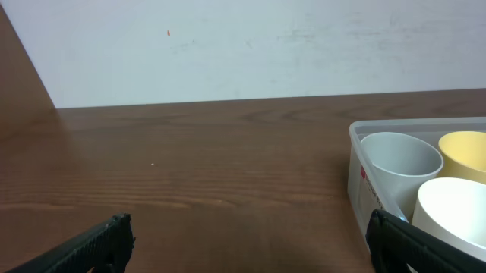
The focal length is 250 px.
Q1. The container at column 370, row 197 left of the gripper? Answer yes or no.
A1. no

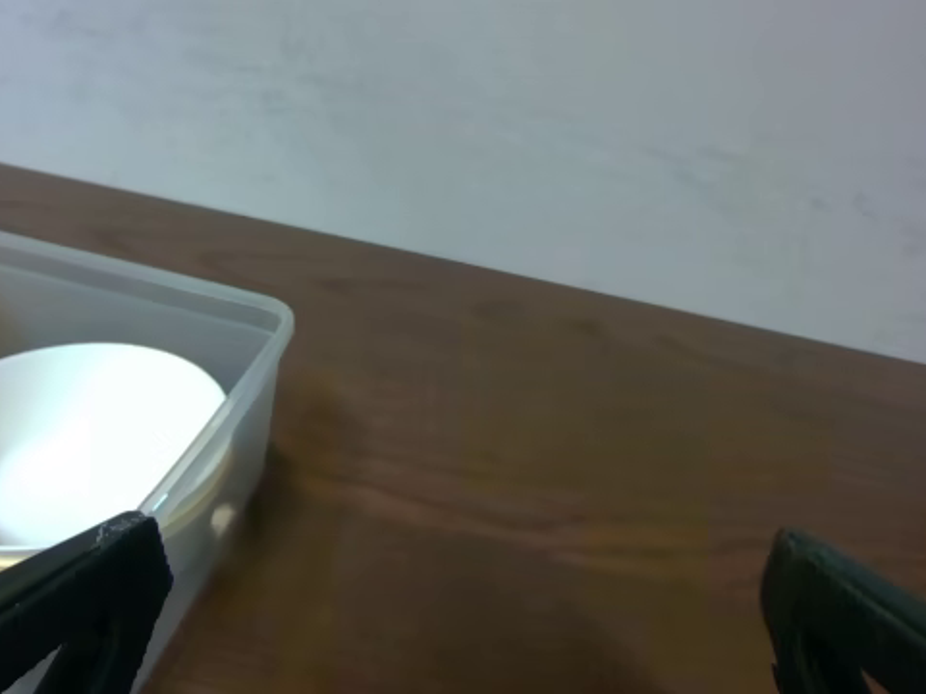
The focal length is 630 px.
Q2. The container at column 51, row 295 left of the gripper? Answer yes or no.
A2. yes

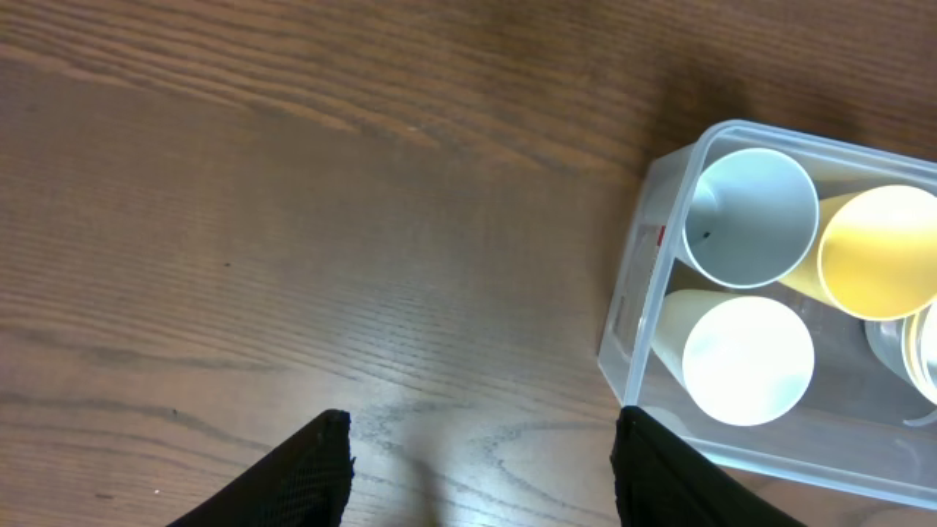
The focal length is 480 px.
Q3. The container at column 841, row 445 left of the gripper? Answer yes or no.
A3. no

